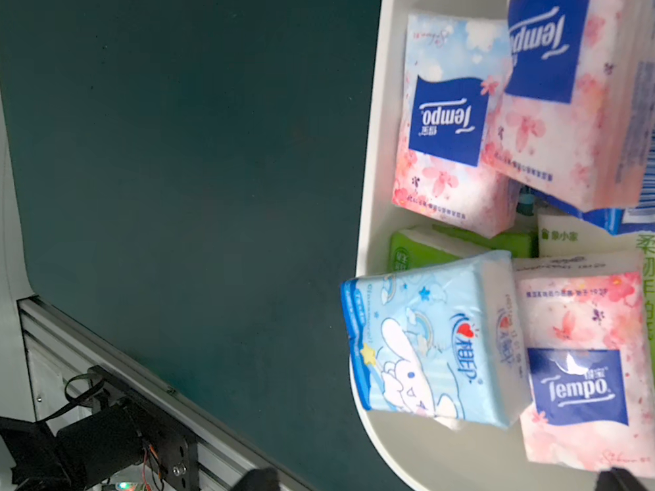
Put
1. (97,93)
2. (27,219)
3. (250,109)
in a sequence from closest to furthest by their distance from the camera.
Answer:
(250,109)
(97,93)
(27,219)

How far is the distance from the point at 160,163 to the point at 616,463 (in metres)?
0.405

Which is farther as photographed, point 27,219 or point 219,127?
point 27,219

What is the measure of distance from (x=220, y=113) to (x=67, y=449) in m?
0.338

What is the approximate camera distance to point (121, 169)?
0.479m

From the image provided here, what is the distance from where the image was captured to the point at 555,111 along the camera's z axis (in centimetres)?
11.4

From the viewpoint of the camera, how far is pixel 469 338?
14.4 centimetres

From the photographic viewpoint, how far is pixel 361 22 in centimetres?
26.5

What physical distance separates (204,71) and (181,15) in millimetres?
48

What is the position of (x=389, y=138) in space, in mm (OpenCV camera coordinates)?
(28, -43, 188)

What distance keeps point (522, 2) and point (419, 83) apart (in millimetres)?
58

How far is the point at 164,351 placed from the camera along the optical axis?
1.584 feet

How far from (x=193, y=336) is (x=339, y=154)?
0.237 metres

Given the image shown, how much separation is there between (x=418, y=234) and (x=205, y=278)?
0.853ft

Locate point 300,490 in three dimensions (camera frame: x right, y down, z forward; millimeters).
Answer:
(-19, 190, 379)

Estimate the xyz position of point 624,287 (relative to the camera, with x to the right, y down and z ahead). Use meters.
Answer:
(0.101, 0.013, 0.133)

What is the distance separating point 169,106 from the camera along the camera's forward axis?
40.8 cm

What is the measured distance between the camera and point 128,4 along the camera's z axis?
425 millimetres

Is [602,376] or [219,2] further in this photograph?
[219,2]

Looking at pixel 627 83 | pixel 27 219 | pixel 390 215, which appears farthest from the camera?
pixel 27 219

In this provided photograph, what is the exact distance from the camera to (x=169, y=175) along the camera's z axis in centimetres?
42.6

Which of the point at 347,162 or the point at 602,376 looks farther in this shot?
the point at 347,162

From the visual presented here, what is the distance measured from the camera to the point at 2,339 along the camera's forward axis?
0.716 metres
